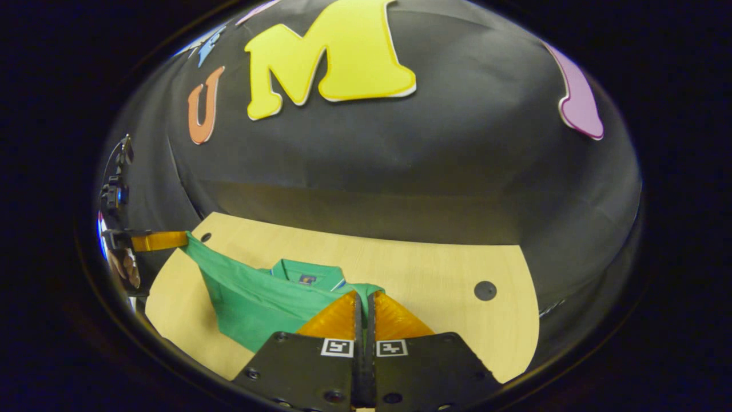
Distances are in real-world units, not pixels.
As the crow flies, point x=414, y=230 to point x=228, y=269 is 38.0 cm.
As the crow flies, point x=341, y=212 to point x=256, y=262 is 26.9 cm.
As the crow flies, point x=484, y=153 to point x=474, y=250 is 27.8 cm.
Of point x=373, y=80 and point x=474, y=250, the one farther from the camera is point x=474, y=250.
Of point x=228, y=269 and point x=414, y=230, the one with the larger depth is point x=414, y=230.
The camera's distance to point x=341, y=212 comes out to 39.0 cm.
From the lens, point x=256, y=262 is about 38.6 cm away.
